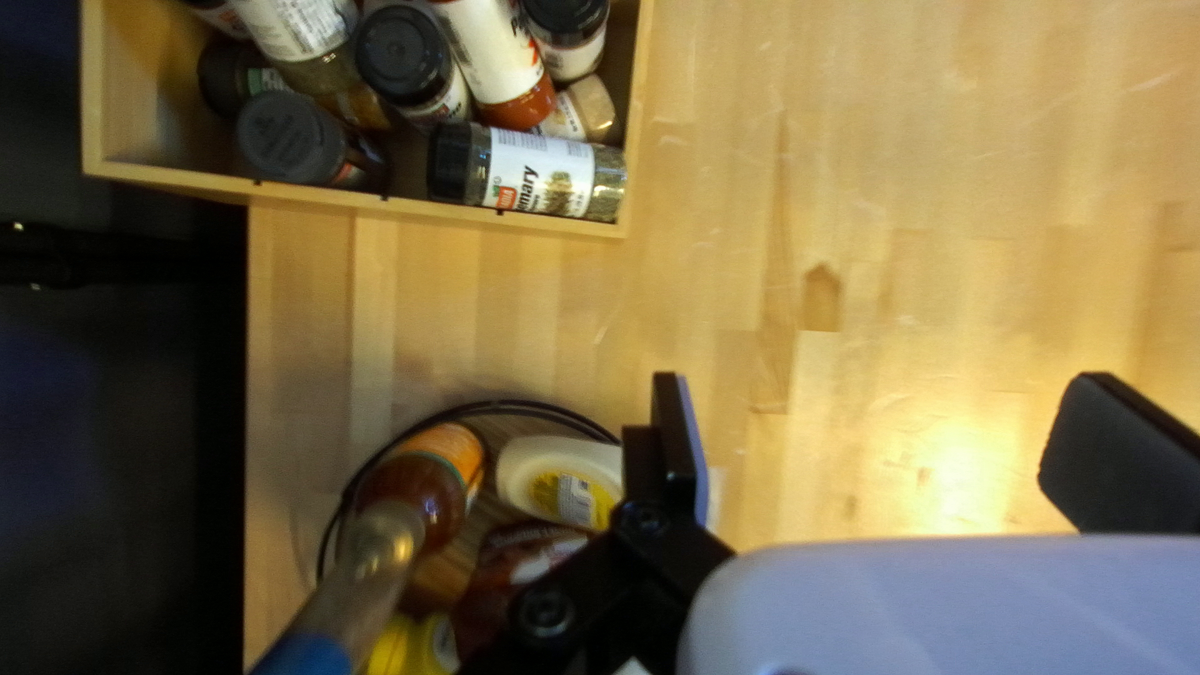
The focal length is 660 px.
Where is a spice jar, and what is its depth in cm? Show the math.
Pixel: (506, 169)
Edges: (428, 157), (623, 187)
Apparent size = sqrt((623 - 428)^2 + (187 - 157)^2) = 197 px
True size ≈ 10.8 cm
Distance from the camera = focal length * true size / apparent size = 660 * 10.8 / 197 = 36.2 cm
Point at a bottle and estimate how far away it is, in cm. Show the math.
Pixel: (510, 94)
Edges: (463, 71), (533, 41)
Apparent size = sqrt((533 - 463)^2 + (71 - 41)^2) = 76 px
True size ≈ 4.0 cm
Distance from the camera = focal length * true size / apparent size = 660 * 4.0 / 76 = 34.7 cm
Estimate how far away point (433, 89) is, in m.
0.326
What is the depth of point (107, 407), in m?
0.535
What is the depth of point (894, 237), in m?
0.451
